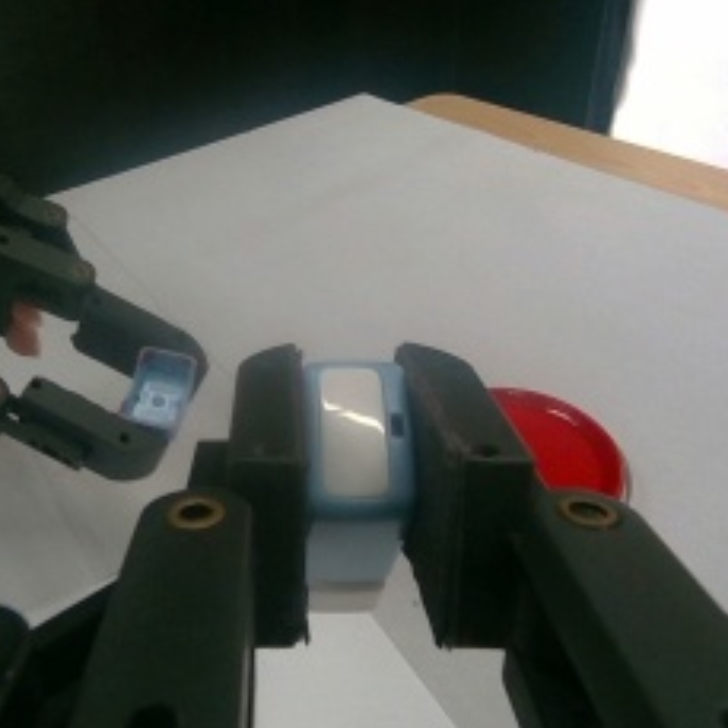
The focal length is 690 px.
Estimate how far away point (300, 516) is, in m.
0.076
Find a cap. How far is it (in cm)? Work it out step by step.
Location: (157, 392)
Endpoints: (135, 378), (189, 398)
Span in pixels = sqrt((189 - 135)^2 + (398 - 378)^2) = 58 px
Physical span ≈ 1.6 cm
Distance = focal length * physical span / span in pixels = 690 * 1.6 / 58 = 19.0 cm
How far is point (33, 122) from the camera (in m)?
1.160
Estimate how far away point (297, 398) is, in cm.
8.8
